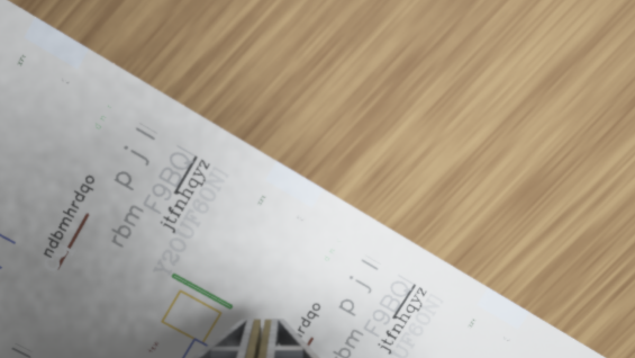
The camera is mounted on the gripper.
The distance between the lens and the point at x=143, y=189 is 0.141 m.
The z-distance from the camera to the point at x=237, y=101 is 0.140 m.
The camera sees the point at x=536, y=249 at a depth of 0.154 m.
